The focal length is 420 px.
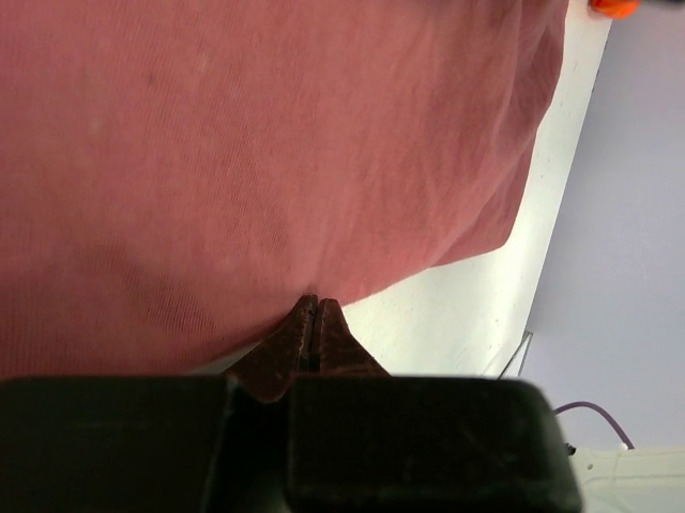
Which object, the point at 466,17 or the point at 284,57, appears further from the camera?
the point at 466,17

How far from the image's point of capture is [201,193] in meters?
0.100

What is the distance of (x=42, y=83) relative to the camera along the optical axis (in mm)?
69

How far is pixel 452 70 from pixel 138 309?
143 mm

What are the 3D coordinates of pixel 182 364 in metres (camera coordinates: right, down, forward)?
(-0.040, 0.027, 0.110)

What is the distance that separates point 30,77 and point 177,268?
0.155 ft

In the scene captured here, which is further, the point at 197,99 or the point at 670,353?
the point at 670,353

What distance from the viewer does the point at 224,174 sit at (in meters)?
0.103

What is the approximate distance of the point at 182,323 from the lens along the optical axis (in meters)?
0.106

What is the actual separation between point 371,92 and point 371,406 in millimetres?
125

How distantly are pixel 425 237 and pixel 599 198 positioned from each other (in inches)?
22.29

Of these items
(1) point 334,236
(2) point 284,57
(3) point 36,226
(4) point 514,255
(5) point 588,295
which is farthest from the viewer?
(5) point 588,295

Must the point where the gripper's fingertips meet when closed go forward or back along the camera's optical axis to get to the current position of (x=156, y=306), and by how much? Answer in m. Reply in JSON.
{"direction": "back", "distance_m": 0.051}

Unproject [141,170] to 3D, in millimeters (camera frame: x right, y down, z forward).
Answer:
(-40, -19, 86)

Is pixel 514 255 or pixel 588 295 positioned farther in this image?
pixel 588 295

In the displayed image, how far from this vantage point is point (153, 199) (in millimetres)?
90

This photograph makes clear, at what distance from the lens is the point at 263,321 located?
129 mm

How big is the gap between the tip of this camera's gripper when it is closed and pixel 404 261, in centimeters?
4.9

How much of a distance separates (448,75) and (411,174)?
0.137ft

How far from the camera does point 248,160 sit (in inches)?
4.27

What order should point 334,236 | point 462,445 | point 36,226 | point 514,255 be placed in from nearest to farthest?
1. point 462,445
2. point 36,226
3. point 334,236
4. point 514,255

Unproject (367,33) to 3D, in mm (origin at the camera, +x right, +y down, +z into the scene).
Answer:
(10, -70, 128)

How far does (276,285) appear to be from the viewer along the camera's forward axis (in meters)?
0.129

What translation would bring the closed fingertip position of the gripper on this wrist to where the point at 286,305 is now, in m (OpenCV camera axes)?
(-0.010, -0.002, -0.014)

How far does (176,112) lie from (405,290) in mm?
162

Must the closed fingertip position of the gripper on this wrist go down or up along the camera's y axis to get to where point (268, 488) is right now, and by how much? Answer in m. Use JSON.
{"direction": "down", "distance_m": 0.017}

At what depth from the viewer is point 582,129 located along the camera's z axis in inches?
23.77
